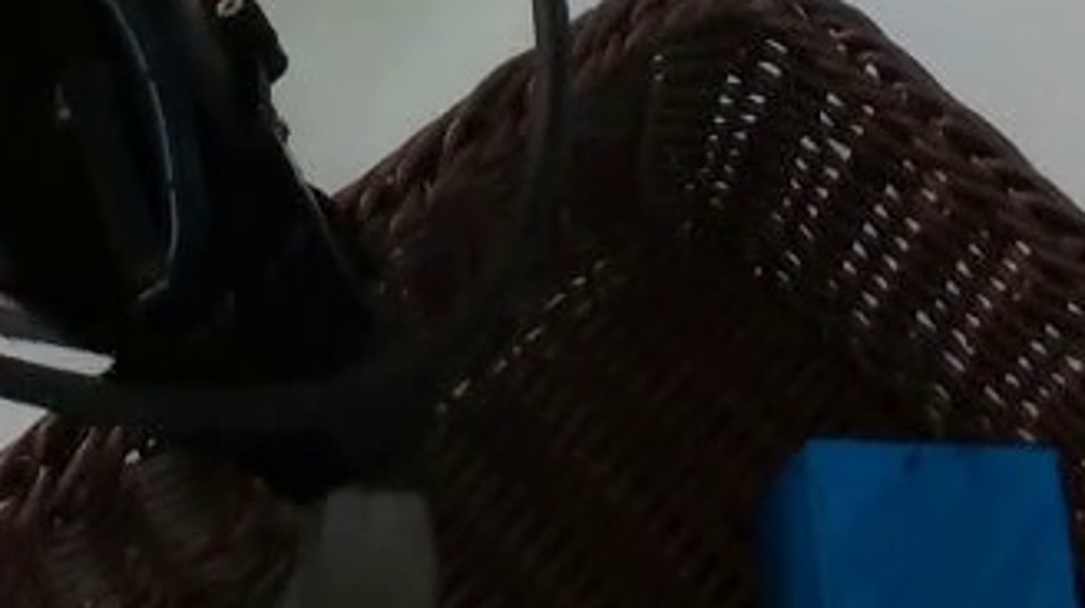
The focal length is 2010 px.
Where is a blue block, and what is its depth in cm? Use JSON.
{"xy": [924, 593], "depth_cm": 39.1}
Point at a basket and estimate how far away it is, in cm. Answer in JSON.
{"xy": [798, 246], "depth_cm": 47.8}
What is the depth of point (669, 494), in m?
0.46
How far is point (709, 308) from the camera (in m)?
0.48
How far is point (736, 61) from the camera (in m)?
0.46
